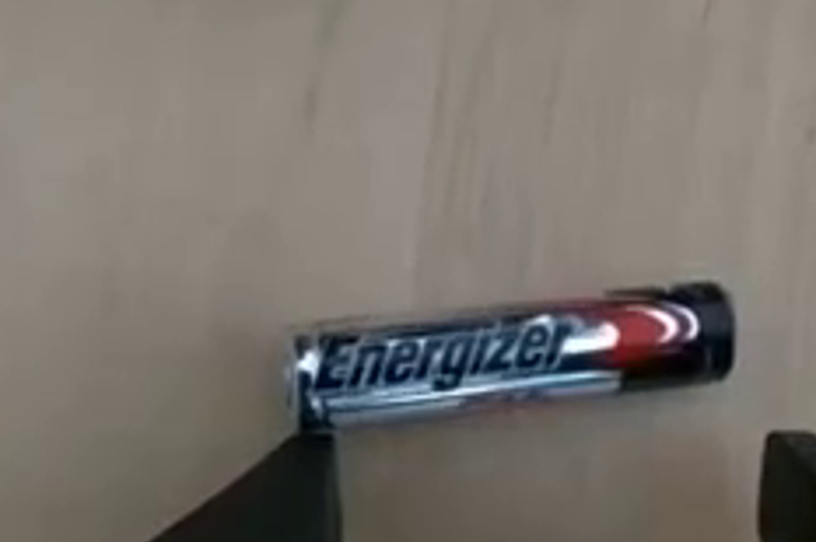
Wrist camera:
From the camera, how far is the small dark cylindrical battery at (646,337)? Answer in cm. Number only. 10.9
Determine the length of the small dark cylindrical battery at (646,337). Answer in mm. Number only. 43
